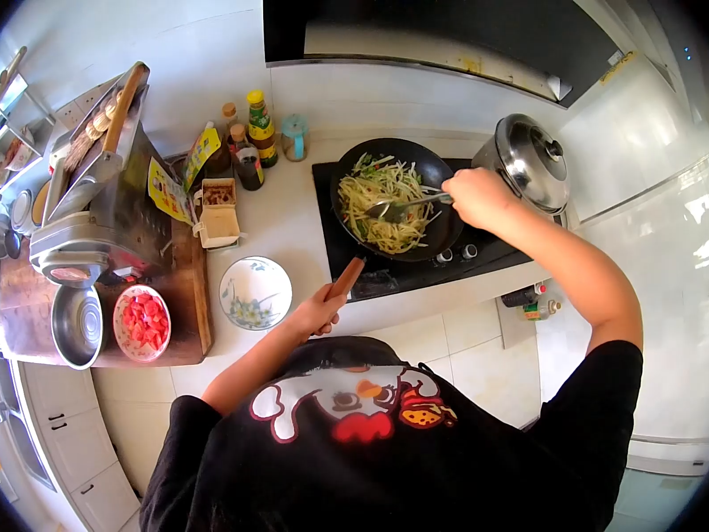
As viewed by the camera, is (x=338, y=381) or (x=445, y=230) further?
(x=445, y=230)

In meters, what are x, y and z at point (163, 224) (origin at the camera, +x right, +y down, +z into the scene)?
(-0.450, -0.095, 0.524)

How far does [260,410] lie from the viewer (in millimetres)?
212

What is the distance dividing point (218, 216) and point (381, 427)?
0.615 m

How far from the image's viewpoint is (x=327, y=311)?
457 millimetres

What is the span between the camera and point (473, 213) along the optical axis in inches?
12.22

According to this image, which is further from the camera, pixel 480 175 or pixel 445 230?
pixel 445 230

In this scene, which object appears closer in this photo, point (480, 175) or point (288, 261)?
point (480, 175)

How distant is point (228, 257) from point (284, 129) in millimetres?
366

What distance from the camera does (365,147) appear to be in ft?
2.143

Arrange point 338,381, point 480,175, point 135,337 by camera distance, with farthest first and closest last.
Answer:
point 135,337 > point 480,175 > point 338,381

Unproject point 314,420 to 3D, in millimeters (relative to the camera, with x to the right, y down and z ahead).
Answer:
(-33, 131, 203)

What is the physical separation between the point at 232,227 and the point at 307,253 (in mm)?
207

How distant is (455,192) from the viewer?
33.1 centimetres

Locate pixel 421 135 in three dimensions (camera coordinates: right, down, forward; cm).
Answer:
(22.4, -42.7, 80.2)

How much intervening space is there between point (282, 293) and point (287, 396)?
0.446 metres

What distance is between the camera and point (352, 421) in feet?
0.672

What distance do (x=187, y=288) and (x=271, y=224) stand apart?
0.902 feet

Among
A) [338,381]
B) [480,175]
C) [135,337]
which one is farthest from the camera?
[135,337]

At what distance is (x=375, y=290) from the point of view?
2.310ft

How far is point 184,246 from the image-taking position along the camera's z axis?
601 mm

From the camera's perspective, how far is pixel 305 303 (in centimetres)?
44.6

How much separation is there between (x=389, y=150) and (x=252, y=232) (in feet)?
1.380
